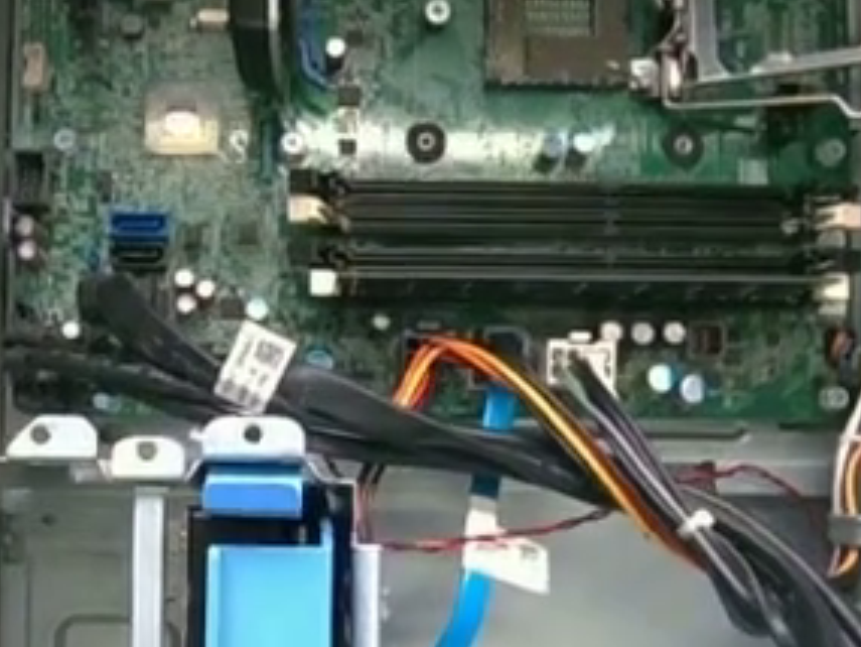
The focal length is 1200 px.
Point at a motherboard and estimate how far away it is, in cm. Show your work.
Position in the image: (385, 13)
Opposite edges: (19, 36), (801, 66)
Size in pixels = √((801 - 19)² + (66 - 36)²) = 783 px
Physical size ≈ 22.2 cm
Distance = focal length × physical size / size in pixels = 1200 × 22.2 / 783 = 34.0 cm
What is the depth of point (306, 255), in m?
0.34
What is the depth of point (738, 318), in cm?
34.5
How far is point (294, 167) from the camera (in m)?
0.33
